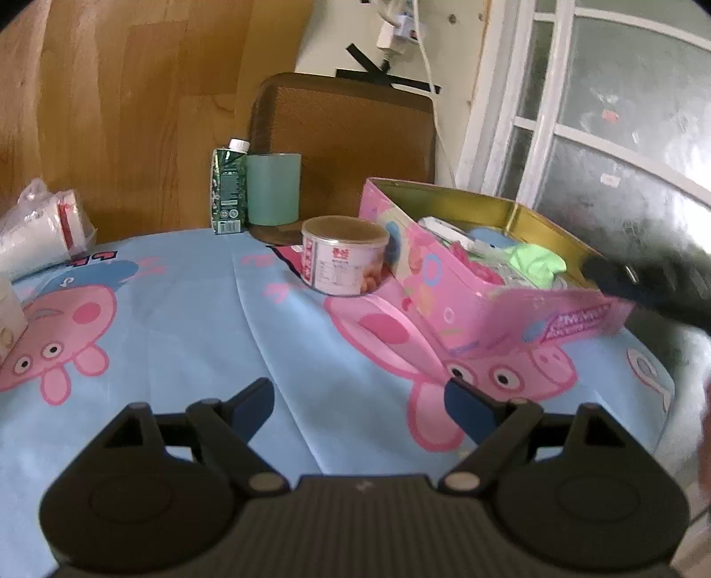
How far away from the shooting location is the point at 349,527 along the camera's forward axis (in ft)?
0.15

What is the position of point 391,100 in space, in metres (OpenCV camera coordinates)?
(0.046, -0.351, 0.492)

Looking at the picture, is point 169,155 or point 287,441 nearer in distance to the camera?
point 287,441

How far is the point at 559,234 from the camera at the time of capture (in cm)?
45.8

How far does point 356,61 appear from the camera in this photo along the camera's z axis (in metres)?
0.44

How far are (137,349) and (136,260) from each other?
0.527 feet

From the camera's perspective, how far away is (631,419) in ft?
0.71

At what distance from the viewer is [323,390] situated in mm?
203

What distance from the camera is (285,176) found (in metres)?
0.42

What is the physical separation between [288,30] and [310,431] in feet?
1.66

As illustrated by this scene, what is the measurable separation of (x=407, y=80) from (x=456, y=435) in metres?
0.58

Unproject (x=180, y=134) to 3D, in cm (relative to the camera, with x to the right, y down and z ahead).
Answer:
(-26.2, -24.1, 37.1)

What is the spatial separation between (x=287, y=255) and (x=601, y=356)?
371 mm

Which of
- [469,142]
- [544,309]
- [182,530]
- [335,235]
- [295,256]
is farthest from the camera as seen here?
[469,142]

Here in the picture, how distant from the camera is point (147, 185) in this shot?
38.3 centimetres

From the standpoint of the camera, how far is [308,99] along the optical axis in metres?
0.43

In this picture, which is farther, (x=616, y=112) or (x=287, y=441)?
(x=616, y=112)

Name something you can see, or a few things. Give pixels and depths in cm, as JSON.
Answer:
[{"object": "round can", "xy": [342, 256], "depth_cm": 28.5}, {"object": "green carton", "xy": [229, 191], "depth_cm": 39.6}, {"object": "blue cartoon-pig cloth", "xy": [187, 320], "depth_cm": 23.8}]
